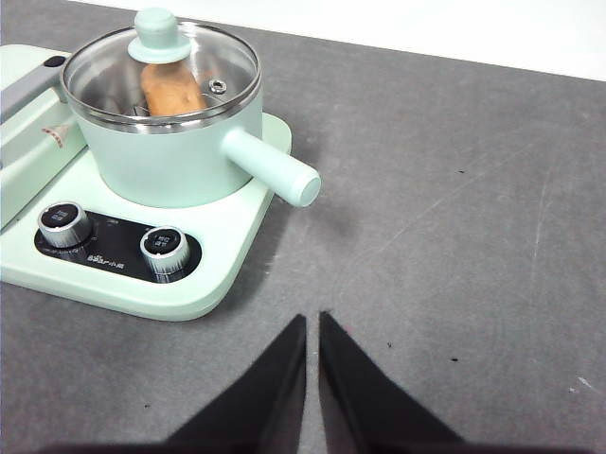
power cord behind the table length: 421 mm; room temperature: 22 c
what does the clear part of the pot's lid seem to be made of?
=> looks like glass
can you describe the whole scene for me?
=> a mint green cooking appliance with two silver knobs sits on a dark grey, scuffed surface. a matching pot with a see-through lid is on top of it, and there's an orange-brown lump inside. the dark tips of a gripper poke in at the bottom, and the right side of the surface is mostly empty.
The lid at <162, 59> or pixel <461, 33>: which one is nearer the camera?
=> the lid at <162, 59>
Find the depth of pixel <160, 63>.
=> 340 millimetres
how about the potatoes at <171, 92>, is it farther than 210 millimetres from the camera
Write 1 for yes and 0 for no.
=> 1
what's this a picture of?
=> it shows a lidded mint green pot on a matching cooker with two knobs, on a dark grey tabletop.
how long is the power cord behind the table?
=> 421 mm
